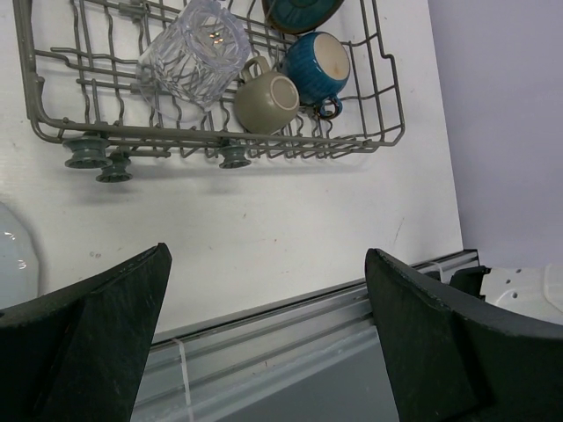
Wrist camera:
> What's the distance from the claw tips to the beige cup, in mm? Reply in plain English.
Distance from the claw tips to the beige cup is estimated at 263 millimetres.
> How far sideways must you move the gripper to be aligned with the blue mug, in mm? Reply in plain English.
Relative to the jaws, the side-to-side position of the blue mug is 43 millimetres right.
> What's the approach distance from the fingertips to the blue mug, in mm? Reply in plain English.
The forward distance from the fingertips along the gripper's pointing direction to the blue mug is 320 millimetres.
